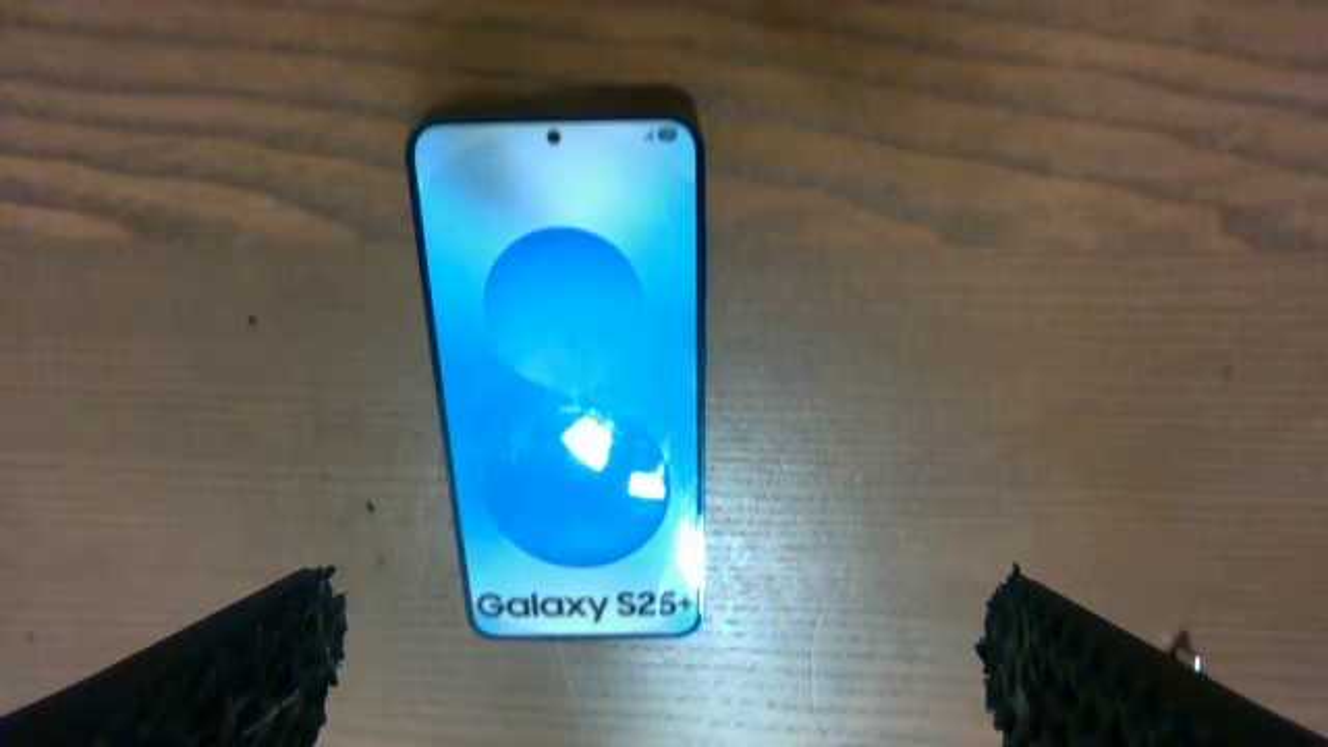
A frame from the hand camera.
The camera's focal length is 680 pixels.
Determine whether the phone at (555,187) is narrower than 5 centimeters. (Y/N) N
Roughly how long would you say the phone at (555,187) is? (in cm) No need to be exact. ~16 centimeters
